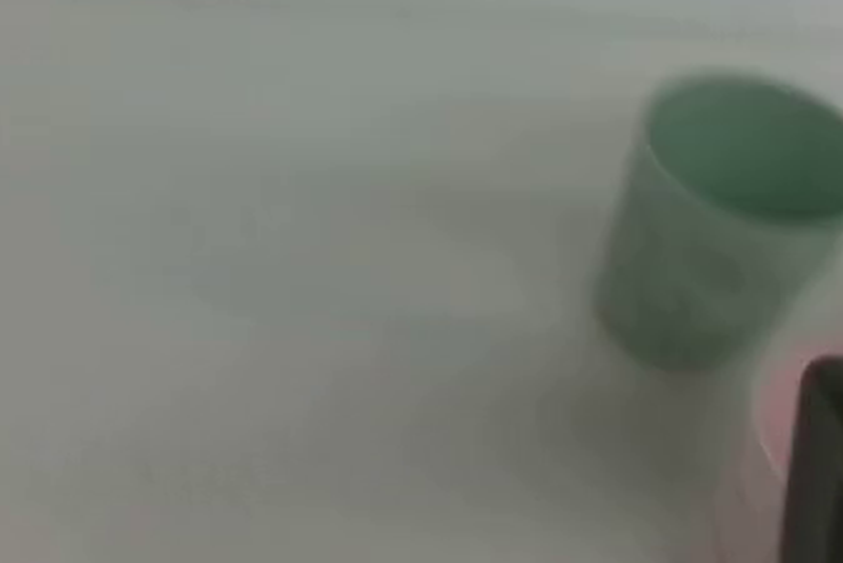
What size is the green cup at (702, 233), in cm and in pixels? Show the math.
True span ~ 10.7 cm
Edge pixels: (620, 345), (805, 95)
Span in the image = sqrt((805 - 620)**2 + (345 - 95)**2) = 311 px
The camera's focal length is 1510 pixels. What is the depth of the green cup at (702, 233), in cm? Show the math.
Depth = focal length * true span / span in the image = 1510 * 10.7 / 311 = 52.0 cm
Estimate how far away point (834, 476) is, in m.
0.101
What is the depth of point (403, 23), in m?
0.679
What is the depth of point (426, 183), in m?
0.600
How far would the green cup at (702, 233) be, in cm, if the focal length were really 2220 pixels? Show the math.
Depth = focal length * true span / span in the image = 2220 * 10.7 / 311 = 76.4 cm
